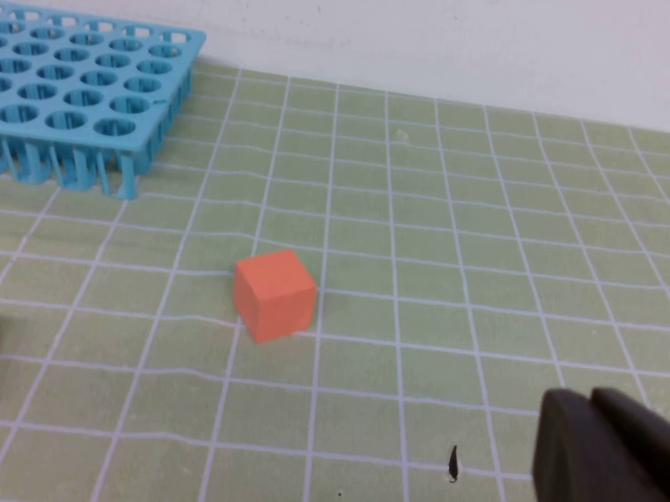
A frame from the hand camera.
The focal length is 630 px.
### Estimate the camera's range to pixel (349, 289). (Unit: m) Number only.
0.407

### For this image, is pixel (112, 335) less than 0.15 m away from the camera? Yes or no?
no

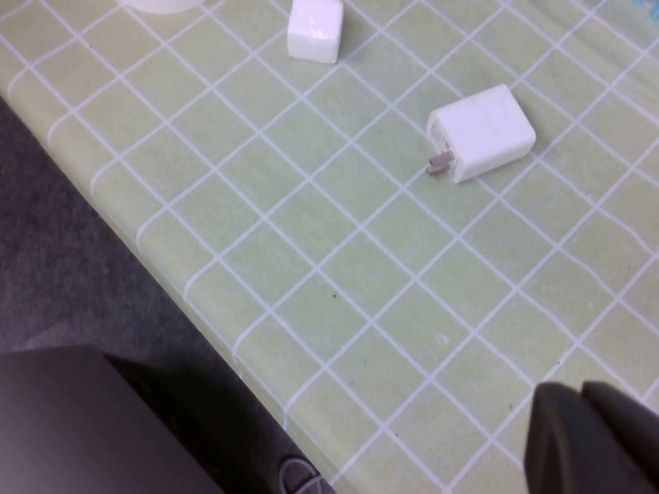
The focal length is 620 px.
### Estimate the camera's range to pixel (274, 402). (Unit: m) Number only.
0.374

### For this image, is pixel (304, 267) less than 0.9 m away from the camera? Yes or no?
yes

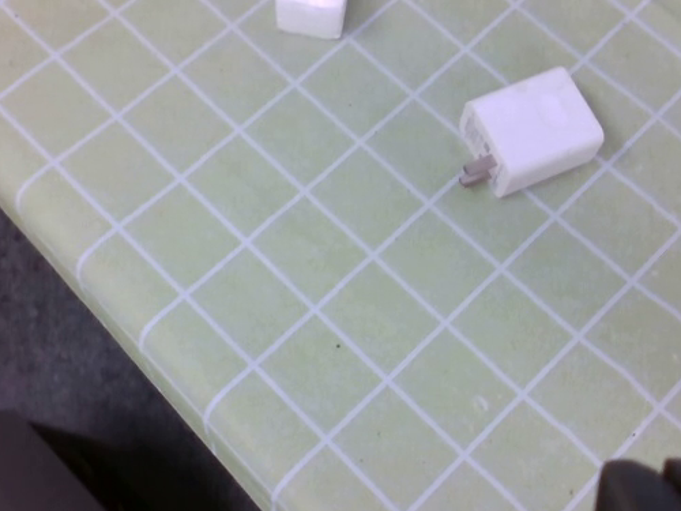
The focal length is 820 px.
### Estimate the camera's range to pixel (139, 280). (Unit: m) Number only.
0.388

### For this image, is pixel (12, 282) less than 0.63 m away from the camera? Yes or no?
no

